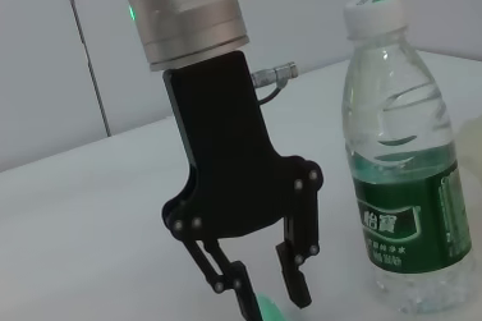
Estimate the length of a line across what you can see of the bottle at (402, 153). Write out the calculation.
True size ≈ 5.7 cm
Edges: (349, 162), (453, 145)
Size in the image = √((453 − 349)² + (162 − 145)²) = 105 px
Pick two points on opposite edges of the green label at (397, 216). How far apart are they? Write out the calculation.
True size ≈ 5.7 cm
Edges: (361, 224), (463, 203)
Size in the image = √((463 − 361)² + (224 − 203)²) = 104 px
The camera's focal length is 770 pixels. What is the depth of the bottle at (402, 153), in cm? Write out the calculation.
Depth = focal length × true size / size in the image = 770 × 5.7 / 105 = 41.8 cm
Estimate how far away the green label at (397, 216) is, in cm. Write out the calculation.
Depth = focal length × true size / size in the image = 770 × 5.7 / 104 = 42.2 cm
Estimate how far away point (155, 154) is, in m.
0.85
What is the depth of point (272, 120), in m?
0.88
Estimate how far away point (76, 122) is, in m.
0.95
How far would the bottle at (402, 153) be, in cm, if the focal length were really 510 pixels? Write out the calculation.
Depth = focal length × true size / size in the image = 510 × 5.7 / 105 = 27.7 cm
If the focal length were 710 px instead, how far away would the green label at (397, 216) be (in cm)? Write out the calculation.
Depth = focal length × true size / size in the image = 710 × 5.7 / 104 = 38.9 cm
